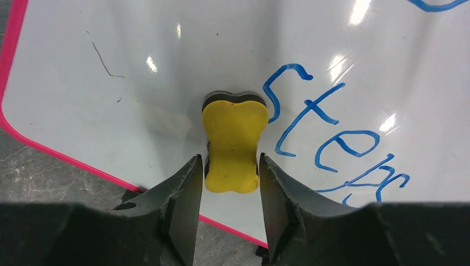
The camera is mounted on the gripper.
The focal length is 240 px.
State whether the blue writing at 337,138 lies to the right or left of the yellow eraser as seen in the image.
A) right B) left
A) right
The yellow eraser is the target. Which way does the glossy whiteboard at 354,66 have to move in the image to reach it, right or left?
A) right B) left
B) left
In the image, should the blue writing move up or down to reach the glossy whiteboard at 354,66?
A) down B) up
B) up
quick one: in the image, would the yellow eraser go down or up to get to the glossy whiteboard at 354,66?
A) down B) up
B) up
